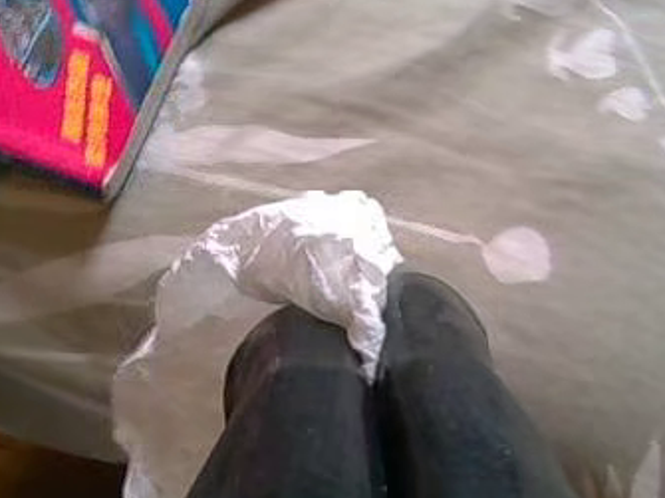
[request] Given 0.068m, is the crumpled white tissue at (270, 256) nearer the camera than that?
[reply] No
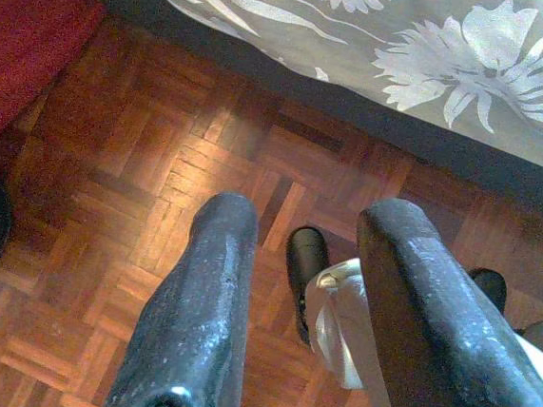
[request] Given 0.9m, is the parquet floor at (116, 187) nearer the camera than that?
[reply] Yes
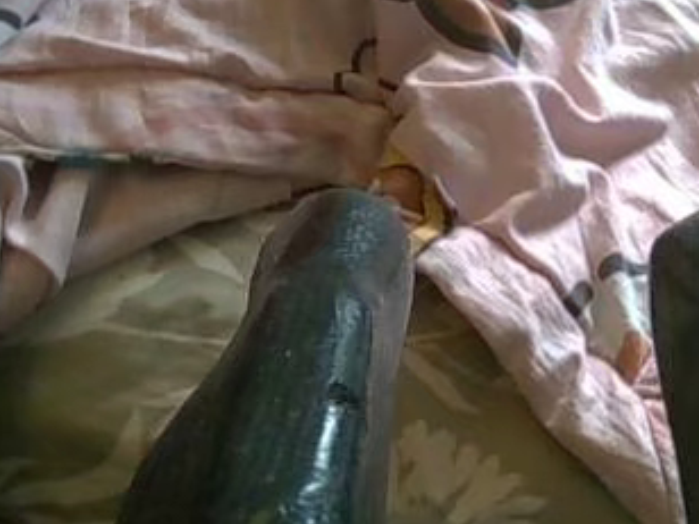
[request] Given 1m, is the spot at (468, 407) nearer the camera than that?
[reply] Yes
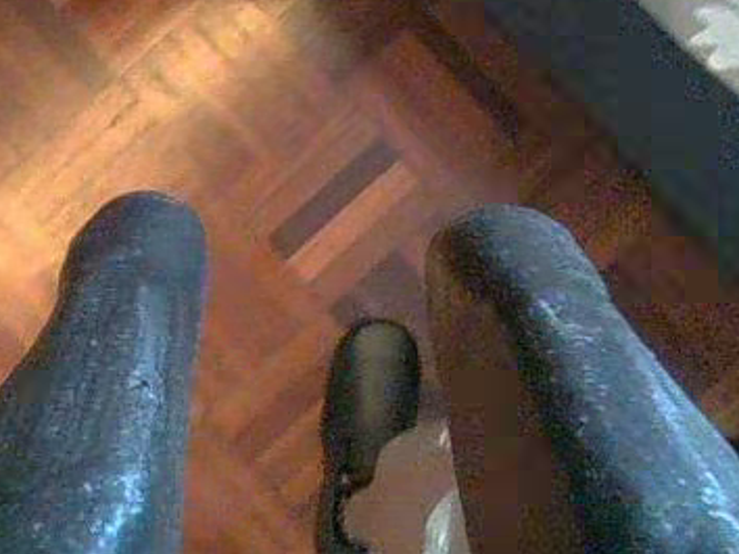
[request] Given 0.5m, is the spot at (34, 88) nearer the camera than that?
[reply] No
